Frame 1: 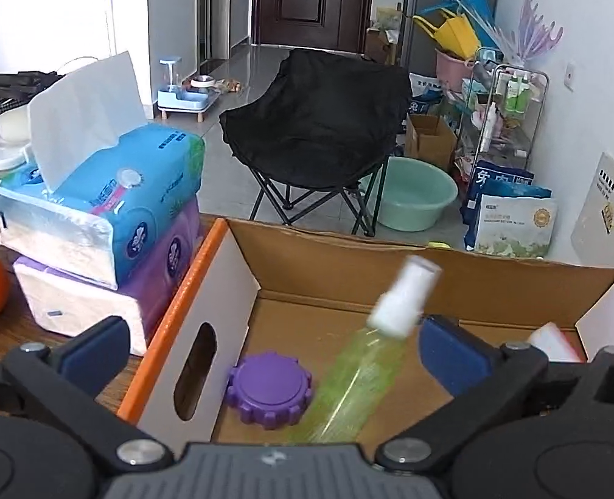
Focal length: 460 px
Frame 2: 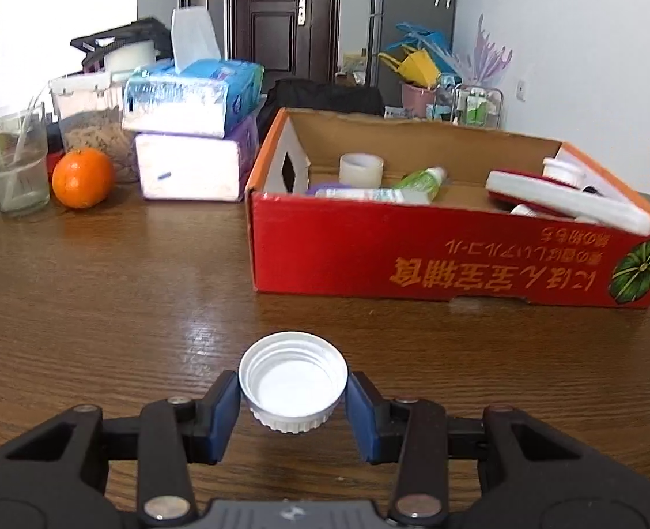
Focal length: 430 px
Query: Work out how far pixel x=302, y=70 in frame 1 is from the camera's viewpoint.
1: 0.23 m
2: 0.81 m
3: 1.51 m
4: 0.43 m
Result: 3
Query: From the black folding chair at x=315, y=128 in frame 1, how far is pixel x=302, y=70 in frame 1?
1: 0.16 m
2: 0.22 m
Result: 2
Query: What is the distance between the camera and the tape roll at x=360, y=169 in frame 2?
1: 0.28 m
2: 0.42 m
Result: 2
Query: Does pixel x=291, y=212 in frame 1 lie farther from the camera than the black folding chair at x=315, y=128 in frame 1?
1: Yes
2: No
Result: 1
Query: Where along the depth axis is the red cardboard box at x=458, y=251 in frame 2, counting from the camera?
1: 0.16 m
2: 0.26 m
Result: 2
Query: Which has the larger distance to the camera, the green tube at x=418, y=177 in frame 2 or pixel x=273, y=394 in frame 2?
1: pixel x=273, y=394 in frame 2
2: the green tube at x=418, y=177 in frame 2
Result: 2
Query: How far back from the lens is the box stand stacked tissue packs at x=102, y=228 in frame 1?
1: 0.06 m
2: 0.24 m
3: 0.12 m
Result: 2
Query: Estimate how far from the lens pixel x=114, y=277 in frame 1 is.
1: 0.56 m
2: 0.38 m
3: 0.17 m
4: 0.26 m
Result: 4
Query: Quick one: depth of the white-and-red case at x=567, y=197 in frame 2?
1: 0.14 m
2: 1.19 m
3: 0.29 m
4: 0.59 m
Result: 3
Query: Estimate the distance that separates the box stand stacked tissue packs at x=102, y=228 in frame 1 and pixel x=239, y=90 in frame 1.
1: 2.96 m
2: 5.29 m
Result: 1
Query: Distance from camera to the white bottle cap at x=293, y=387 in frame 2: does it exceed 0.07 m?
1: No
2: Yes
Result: 2
